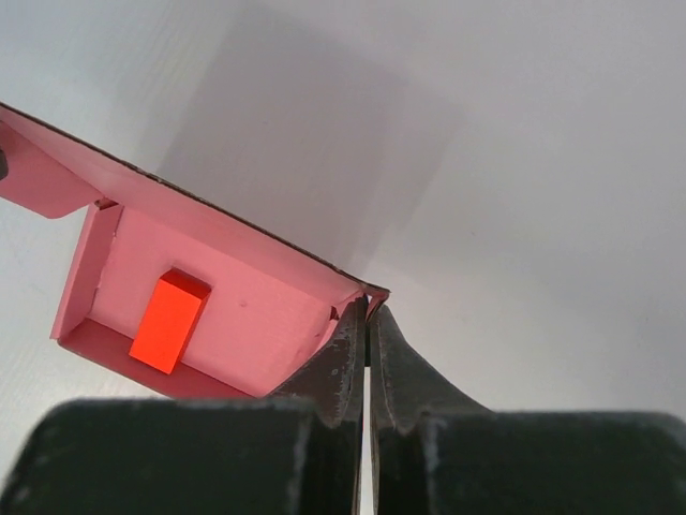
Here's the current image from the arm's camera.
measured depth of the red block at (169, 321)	25 cm
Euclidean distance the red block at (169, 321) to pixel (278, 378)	7 cm
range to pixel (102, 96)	27 cm
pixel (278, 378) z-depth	26 cm
